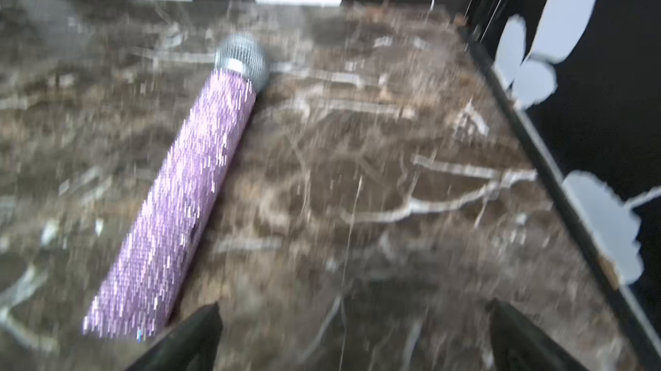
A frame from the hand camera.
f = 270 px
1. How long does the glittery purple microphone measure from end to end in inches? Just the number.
8.6
